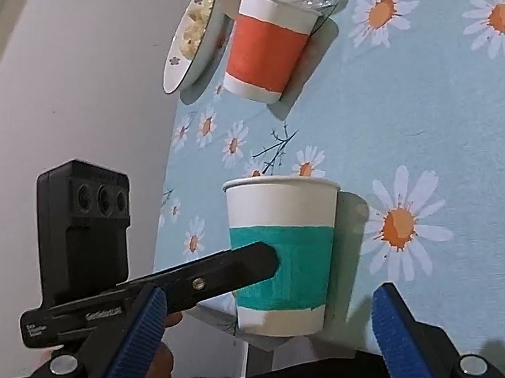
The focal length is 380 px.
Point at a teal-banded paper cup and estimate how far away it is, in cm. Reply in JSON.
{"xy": [287, 214], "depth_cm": 20.8}
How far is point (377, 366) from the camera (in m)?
0.56
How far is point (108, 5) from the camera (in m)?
0.85
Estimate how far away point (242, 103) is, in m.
0.41
